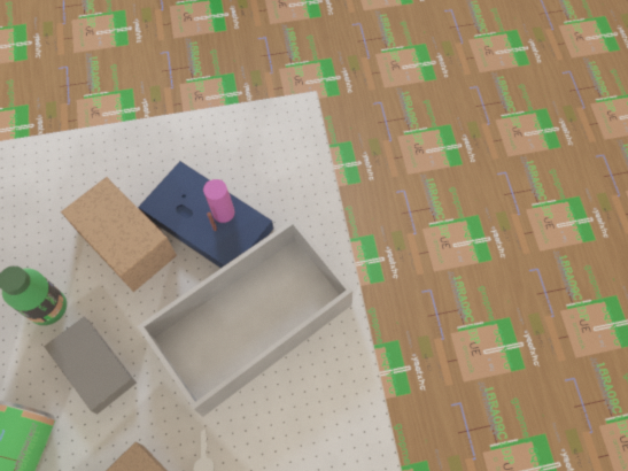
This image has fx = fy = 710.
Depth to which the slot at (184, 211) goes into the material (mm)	5
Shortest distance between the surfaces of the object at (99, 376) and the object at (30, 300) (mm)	27
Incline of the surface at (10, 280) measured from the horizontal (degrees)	0
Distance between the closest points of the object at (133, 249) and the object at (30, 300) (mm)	61
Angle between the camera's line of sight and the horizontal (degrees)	67
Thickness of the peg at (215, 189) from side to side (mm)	27
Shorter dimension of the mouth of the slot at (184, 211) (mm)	13
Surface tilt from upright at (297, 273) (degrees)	90
